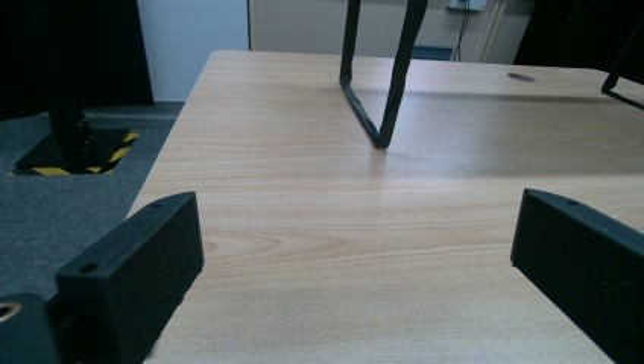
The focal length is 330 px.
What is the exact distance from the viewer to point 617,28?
1.381 metres

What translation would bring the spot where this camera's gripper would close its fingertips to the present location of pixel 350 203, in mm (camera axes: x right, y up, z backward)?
(11, -8, -125)

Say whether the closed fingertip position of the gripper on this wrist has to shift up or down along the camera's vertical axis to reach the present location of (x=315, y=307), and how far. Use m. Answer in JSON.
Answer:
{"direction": "down", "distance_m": 0.055}

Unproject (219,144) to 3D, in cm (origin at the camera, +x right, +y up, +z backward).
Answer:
(-9.2, 3.3, -29.4)

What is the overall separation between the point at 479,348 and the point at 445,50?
183.5 cm

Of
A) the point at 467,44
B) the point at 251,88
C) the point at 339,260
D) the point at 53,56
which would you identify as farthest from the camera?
the point at 467,44

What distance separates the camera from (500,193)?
269 mm

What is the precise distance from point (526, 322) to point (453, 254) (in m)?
0.051

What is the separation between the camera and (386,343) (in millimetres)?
151

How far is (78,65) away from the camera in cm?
148.7

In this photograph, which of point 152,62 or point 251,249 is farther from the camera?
point 152,62

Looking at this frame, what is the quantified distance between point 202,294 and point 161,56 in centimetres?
167.4

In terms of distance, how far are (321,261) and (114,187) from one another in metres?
1.258

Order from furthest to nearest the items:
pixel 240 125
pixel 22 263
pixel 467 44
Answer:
pixel 467 44
pixel 22 263
pixel 240 125

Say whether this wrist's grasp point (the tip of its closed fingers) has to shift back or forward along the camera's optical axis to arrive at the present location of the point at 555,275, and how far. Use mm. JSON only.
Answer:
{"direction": "back", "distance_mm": 33}

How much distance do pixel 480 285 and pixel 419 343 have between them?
0.186ft

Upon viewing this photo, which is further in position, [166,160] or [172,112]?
[172,112]

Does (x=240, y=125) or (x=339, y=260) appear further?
(x=240, y=125)

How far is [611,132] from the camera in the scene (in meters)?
0.414

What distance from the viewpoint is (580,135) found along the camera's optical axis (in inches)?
15.53

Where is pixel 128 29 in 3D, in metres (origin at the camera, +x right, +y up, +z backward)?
(-0.849, 0.670, -1.432)

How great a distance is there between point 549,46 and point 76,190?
209.1 centimetres

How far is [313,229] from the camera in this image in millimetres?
211

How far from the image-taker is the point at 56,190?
3.794 ft

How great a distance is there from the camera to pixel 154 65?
156.0cm

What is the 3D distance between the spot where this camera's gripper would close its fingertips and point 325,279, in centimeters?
8.0

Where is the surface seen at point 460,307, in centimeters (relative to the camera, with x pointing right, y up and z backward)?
(7.3, -6.5, -17.1)
